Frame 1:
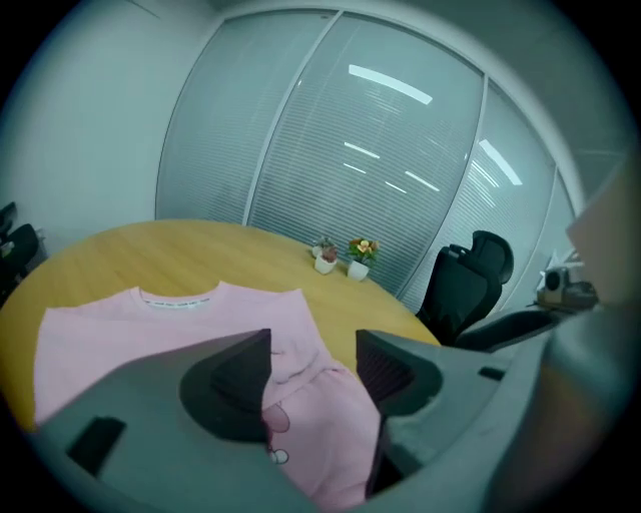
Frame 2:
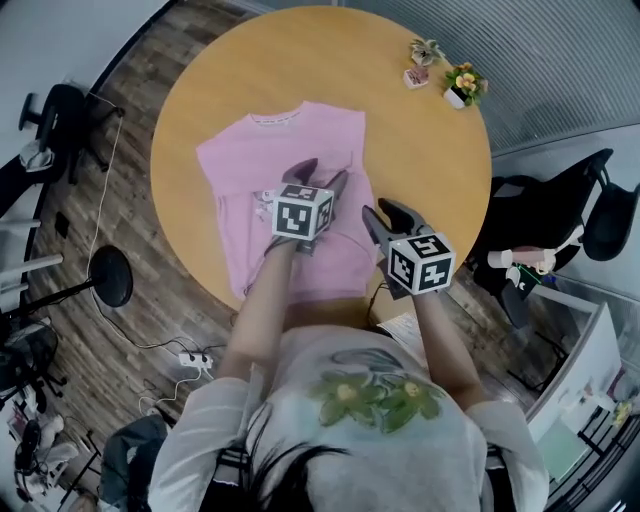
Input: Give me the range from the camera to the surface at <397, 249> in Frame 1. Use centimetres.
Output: The distance from the camera to the surface at <397, 249> in Frame 1 is 82.6 centimeters.
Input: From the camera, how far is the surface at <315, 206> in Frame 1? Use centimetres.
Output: The range from the camera to the surface at <315, 206> in Frame 1 is 81.8 centimeters.
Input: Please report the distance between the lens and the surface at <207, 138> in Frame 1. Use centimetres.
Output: Seen from the camera, the surface at <207, 138> in Frame 1 lies at a depth of 72.8 centimeters.
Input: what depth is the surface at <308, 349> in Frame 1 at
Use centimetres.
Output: The surface at <308, 349> in Frame 1 sits 20.8 centimeters from the camera.
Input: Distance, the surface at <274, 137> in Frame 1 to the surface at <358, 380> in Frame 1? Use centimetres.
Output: The surface at <358, 380> in Frame 1 lies at a distance from the surface at <274, 137> in Frame 1 of about 105.1 centimeters.
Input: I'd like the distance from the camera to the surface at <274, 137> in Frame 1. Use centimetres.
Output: The camera is separated from the surface at <274, 137> in Frame 1 by 71.0 centimeters.
